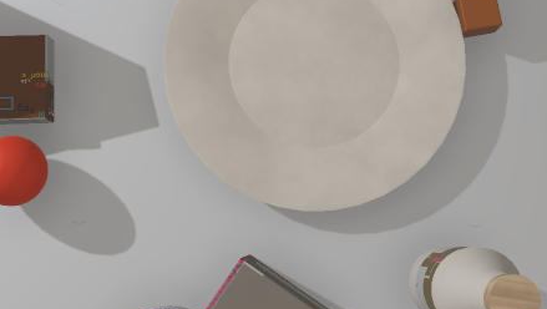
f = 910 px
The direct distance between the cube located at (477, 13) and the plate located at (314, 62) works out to 14.4 centimetres.
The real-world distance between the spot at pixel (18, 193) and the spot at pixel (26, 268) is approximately 7.5 centimetres.
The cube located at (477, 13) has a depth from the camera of 74.8 centimetres.
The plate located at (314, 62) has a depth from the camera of 77.2 centimetres.
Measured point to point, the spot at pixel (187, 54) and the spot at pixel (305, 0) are 11.2 centimetres apart.
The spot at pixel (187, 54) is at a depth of 76.3 centimetres.
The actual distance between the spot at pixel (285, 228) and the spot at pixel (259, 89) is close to 12.0 centimetres.
